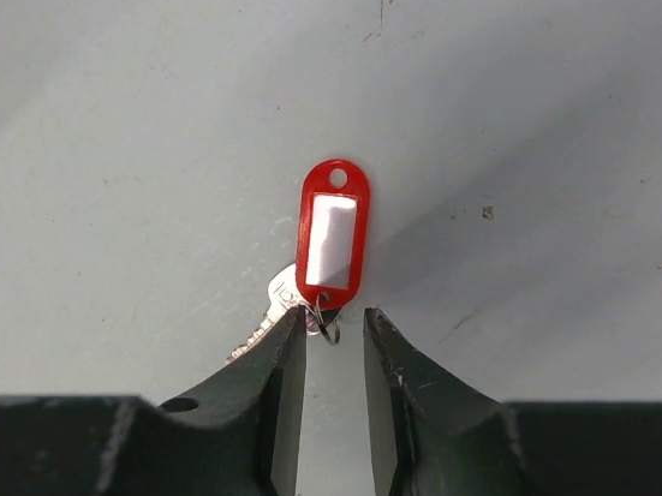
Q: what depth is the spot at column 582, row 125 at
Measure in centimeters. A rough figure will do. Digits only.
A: 14
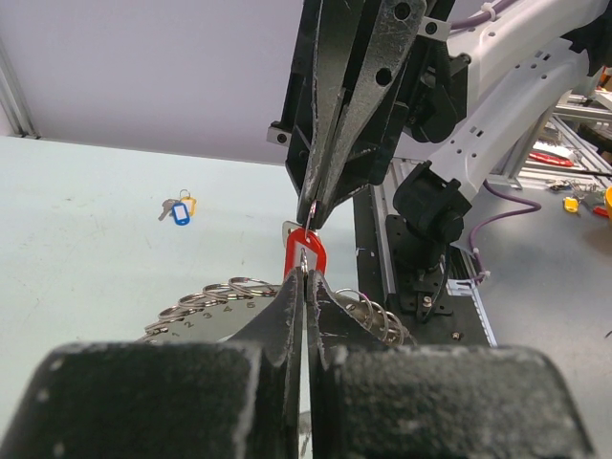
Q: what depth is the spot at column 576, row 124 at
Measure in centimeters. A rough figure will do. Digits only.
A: 106
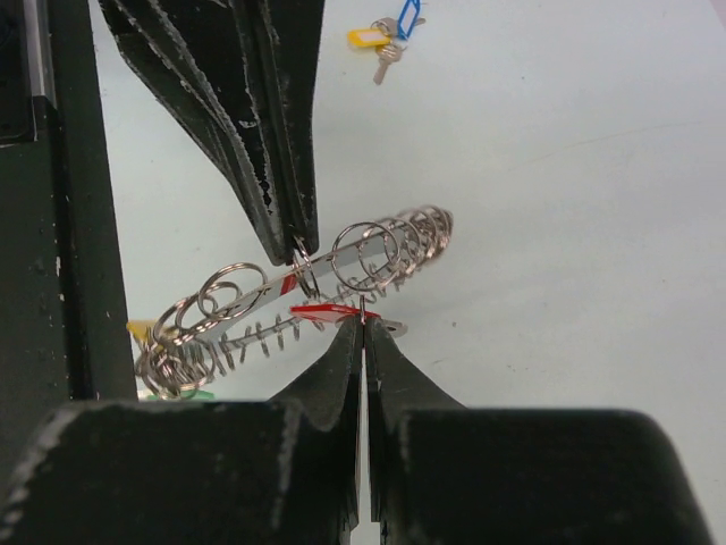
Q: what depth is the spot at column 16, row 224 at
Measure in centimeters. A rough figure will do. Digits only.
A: 33
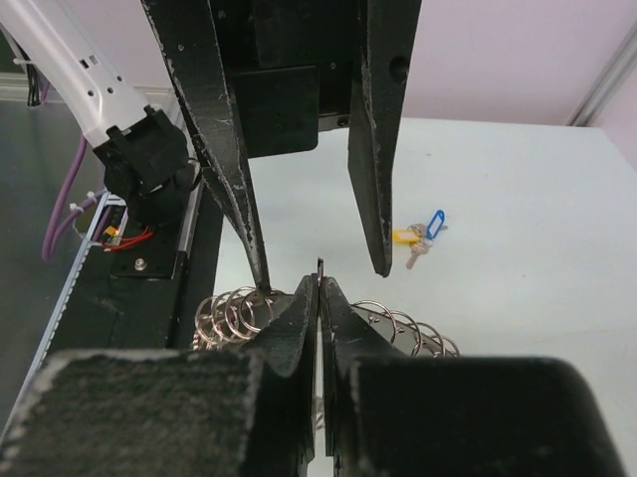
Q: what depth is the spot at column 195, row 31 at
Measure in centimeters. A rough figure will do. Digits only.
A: 12
